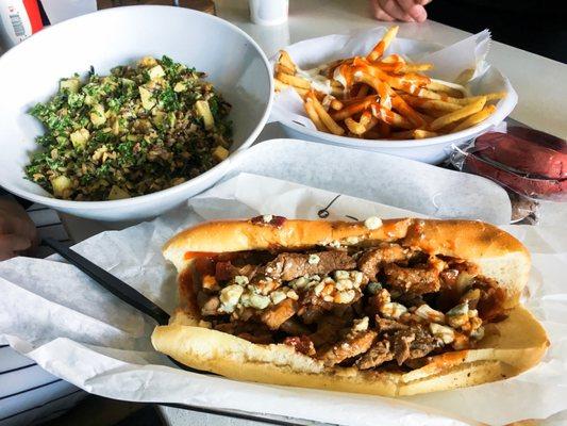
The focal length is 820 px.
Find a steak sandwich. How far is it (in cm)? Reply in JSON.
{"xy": [353, 305], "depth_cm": 52.7}
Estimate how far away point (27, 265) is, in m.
0.54
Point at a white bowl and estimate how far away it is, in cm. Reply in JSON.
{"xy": [413, 146], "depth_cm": 60.3}
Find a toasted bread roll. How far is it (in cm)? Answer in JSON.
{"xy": [312, 373], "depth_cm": 50.6}
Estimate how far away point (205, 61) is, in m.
0.68
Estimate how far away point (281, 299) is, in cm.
52.4
